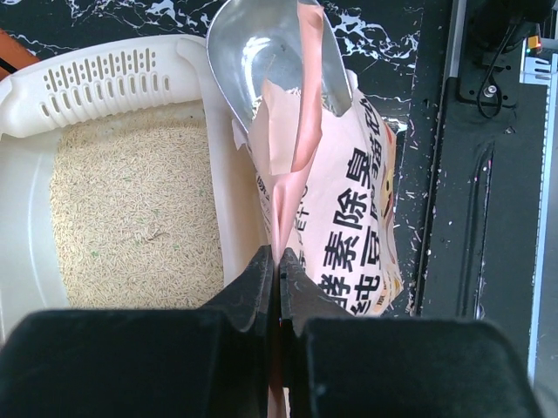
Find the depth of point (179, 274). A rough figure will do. 39 cm.
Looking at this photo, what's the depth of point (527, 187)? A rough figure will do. 40 cm.
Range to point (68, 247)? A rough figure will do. 40 cm.
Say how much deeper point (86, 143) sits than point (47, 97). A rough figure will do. 8 cm.
